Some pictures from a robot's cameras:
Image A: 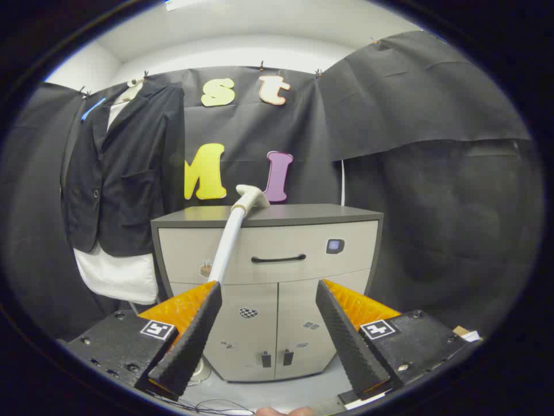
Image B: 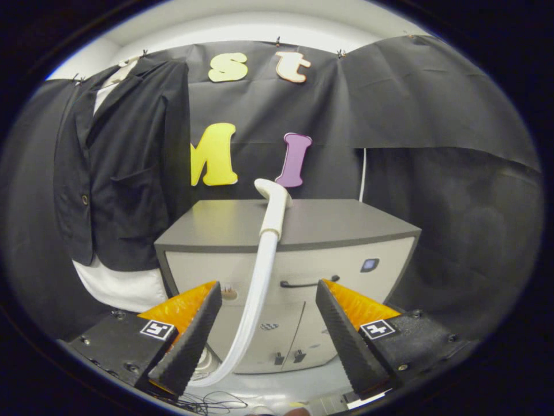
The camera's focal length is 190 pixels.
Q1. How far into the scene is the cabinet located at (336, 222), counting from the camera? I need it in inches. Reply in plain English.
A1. The distance between the lens and the cabinet located at (336, 222) is 15.2 inches.

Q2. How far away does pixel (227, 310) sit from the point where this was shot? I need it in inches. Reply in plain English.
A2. Pixel (227, 310) sits 11.9 inches from the camera.

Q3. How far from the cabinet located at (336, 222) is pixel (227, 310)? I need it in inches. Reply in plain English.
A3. distance from pixel (227, 310) to the cabinet located at (336, 222) is roughly 11.9 inches

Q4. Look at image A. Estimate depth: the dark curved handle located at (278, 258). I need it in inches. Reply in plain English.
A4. Seen from the camera, the dark curved handle located at (278, 258) lies at a depth of 14.5 inches.

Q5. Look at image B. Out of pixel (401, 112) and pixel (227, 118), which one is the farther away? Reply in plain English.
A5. As for pixel (401, 112) and pixel (227, 118), the farther away is pixel (227, 118).

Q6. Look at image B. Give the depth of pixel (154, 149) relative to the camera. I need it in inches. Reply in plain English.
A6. The range from the camera to pixel (154, 149) is 11.9 inches.

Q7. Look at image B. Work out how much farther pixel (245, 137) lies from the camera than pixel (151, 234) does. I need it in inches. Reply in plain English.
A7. Seen from the camera, pixel (245, 137) lies further off than pixel (151, 234) by about 18.3 inches.

